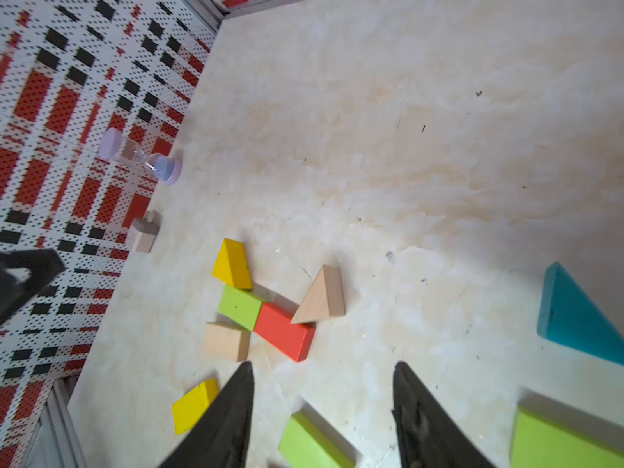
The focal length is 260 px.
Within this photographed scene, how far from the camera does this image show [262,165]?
0.339 meters

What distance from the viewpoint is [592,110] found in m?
0.172

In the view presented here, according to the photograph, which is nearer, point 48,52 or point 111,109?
point 48,52

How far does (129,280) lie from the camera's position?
45.4cm

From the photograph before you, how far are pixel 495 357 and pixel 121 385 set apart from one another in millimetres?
480

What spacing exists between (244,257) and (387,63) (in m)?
0.253

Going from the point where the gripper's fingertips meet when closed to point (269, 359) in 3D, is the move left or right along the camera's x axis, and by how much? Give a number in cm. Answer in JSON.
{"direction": "left", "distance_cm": 4.5}

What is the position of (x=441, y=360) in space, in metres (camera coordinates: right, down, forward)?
(0.094, 0.085, 0.189)

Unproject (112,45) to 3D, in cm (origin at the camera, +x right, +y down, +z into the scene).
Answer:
(-33.7, -29.7, 44.5)

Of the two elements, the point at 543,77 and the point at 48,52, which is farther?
the point at 48,52

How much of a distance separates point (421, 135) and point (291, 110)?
17.1 cm

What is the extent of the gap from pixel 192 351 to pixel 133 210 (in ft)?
1.137

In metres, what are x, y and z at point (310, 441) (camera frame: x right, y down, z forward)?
(-0.001, 0.155, 0.213)

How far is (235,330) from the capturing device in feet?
0.924

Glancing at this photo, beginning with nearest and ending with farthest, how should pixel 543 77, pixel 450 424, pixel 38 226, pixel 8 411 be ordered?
pixel 450 424 < pixel 543 77 < pixel 38 226 < pixel 8 411

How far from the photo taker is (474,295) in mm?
187

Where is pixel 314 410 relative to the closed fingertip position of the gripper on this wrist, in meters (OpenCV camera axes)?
(0.000, 0.094, 0.136)

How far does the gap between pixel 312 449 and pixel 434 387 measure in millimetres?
107

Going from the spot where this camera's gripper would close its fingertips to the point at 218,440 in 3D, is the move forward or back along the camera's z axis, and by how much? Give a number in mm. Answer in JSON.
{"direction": "back", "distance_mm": 27}

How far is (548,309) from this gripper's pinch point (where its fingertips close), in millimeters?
138

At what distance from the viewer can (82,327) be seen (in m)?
0.528

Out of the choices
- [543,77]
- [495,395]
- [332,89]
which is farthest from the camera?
[332,89]

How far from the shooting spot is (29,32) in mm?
374

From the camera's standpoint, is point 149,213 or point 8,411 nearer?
point 149,213

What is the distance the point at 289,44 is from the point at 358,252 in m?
0.302

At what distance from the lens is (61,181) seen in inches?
17.50

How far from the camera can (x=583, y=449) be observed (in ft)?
0.441
